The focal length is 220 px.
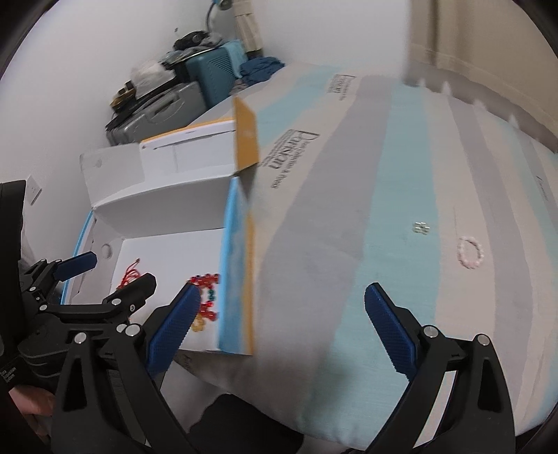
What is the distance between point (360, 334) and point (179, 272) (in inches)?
12.40

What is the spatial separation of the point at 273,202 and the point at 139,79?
0.83 meters

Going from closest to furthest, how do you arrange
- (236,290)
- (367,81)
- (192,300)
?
1. (192,300)
2. (236,290)
3. (367,81)

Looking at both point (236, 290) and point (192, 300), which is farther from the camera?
point (236, 290)

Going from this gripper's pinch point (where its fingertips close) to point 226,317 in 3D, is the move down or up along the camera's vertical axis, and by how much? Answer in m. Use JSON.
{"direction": "down", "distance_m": 0.052}

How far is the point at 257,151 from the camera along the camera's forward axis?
47.6cm

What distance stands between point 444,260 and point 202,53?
3.954ft

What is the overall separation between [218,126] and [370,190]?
1.269 feet

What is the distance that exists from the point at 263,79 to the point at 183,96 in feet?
1.43

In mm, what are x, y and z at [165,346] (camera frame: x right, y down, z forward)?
(-48, 48, 67)

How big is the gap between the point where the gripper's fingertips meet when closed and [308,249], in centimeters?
22.2

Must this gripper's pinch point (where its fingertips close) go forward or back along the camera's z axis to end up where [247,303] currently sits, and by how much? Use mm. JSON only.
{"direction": "forward", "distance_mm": 152}

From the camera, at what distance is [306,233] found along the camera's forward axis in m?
0.37

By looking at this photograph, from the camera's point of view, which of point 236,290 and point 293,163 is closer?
point 236,290

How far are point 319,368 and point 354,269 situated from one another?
0.519ft

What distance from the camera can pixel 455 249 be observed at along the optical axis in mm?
308

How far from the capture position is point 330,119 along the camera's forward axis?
0.63 m

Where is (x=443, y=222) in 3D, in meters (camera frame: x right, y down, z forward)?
(0.321, -0.010, 0.348)

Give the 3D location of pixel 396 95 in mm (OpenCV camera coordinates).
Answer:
(484, -573, 714)

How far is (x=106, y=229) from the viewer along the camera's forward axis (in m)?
0.35

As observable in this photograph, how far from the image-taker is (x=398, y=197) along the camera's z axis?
1.310 ft

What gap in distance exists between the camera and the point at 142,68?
0.56m

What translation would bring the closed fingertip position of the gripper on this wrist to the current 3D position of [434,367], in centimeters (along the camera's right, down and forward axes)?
(4.8, 1.0, -8.3)

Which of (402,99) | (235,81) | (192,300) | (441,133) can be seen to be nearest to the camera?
(192,300)

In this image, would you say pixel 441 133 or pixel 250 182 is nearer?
pixel 250 182

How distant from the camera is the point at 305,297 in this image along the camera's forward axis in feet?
0.99

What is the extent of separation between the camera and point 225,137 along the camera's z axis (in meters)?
0.48
